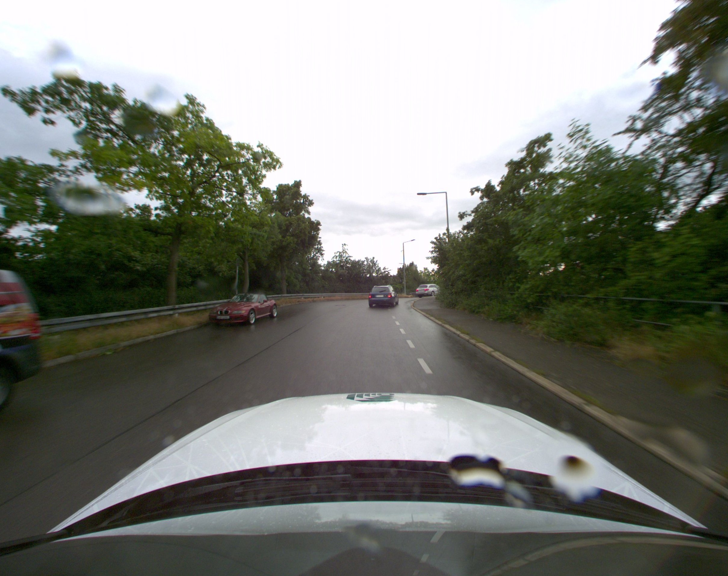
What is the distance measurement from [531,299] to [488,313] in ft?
6.69

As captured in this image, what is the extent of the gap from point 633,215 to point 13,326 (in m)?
11.2

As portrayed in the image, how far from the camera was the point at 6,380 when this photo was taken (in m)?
3.84

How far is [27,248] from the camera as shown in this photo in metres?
11.1

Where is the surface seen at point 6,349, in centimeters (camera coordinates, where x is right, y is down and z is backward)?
(-464, 78, -384)

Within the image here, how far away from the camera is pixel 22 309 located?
13.3ft

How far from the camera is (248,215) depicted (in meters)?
14.0

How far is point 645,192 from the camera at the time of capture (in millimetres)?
7652

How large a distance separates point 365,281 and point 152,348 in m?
34.0

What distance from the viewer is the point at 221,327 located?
11199 millimetres

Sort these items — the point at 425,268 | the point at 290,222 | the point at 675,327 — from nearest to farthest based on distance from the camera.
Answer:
the point at 675,327 < the point at 290,222 < the point at 425,268

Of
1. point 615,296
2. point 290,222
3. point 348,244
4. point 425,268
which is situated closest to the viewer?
point 615,296

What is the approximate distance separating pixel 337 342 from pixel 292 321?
497cm

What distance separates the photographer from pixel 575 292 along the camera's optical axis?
8158 millimetres

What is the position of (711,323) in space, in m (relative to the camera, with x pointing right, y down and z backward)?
(5.53, 0.55, -4.62)

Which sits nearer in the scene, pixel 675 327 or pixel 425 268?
pixel 675 327

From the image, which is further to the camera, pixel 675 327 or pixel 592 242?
pixel 592 242

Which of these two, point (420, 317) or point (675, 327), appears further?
point (420, 317)

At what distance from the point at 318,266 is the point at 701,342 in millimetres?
36848

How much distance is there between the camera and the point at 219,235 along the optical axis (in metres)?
13.8

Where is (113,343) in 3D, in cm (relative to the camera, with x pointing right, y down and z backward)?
(-658, 144, -775)

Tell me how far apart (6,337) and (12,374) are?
50cm

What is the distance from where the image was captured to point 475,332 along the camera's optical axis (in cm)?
833
